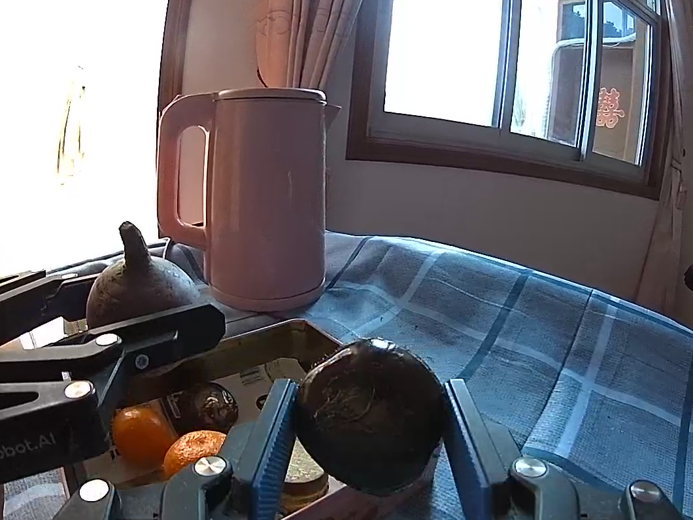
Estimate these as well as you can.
<question>At what distance from the camera does the dark fruit located at (370,411) appear? Answer in cm.</question>
<answer>10.1</answer>
<question>What gripper opening do I need for the dark fruit located at (370,411)? Answer in cm.</question>
<answer>4.1</answer>
<question>What distance is the orange located at (141,435) from the camera at? Answer in cm.</question>
<answer>19.0</answer>
